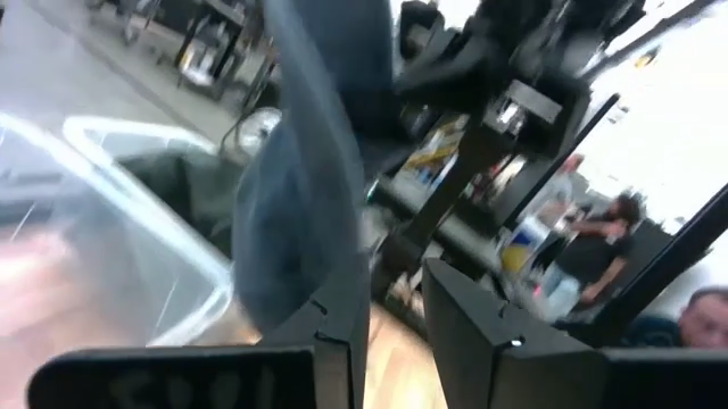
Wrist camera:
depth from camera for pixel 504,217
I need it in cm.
Estimated at 93.2 cm.
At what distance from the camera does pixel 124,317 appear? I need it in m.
Close to 0.402 m.
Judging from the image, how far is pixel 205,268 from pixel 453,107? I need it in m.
That's roughly 0.271 m.
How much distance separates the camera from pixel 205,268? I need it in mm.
355 mm, roughly.
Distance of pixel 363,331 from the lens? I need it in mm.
Pixel 363,331 sits about 79 mm away.
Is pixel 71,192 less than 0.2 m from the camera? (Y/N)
N
